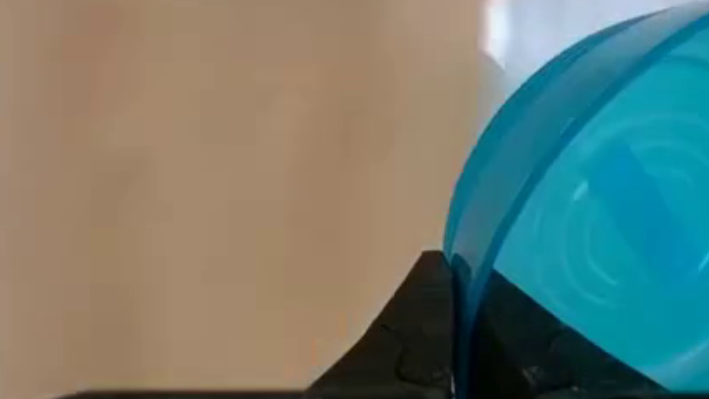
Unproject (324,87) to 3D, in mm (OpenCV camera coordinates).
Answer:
(-12, -45, 226)

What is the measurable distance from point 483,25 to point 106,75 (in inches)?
6.21

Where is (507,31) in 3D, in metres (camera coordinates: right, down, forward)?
(0.072, -0.079, 0.255)

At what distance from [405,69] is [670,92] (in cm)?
12.0

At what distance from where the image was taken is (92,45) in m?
0.233

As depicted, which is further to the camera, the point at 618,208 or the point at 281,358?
the point at 281,358

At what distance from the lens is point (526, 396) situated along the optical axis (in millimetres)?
59

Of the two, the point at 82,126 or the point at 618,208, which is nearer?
the point at 618,208

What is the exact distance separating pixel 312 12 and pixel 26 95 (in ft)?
0.436

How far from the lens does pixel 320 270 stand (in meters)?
0.244

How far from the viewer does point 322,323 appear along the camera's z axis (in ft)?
0.820

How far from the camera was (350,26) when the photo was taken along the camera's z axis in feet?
0.728

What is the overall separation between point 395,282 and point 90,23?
0.541 feet

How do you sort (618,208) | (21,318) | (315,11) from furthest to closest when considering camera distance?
(21,318), (315,11), (618,208)

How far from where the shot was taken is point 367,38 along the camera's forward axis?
0.732 feet

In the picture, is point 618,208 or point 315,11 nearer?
point 618,208

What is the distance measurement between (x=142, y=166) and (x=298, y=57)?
0.079 metres

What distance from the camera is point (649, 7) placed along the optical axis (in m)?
0.253

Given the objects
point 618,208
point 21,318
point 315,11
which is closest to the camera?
point 618,208

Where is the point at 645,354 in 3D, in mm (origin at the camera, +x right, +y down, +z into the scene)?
(78, 42, 144)

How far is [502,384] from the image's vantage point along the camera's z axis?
0.224ft

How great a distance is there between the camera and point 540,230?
13.0cm

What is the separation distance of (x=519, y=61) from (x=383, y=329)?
21.6 centimetres
